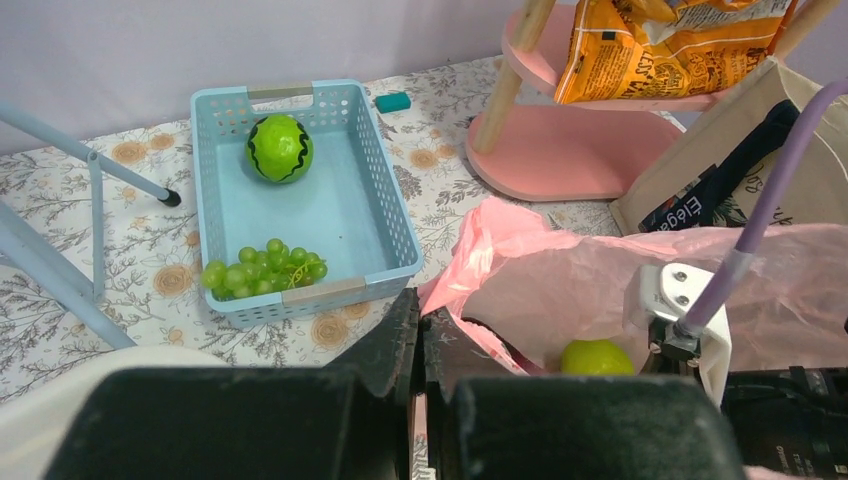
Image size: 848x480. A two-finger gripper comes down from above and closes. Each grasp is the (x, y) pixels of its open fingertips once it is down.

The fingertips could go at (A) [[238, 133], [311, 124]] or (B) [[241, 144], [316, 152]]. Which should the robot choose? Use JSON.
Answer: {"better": "B", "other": "slips"}

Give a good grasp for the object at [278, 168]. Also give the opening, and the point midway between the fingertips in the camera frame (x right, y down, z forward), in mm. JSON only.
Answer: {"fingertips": [[240, 154], [316, 147]], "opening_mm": 90, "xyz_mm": [-180, -116, 528]}

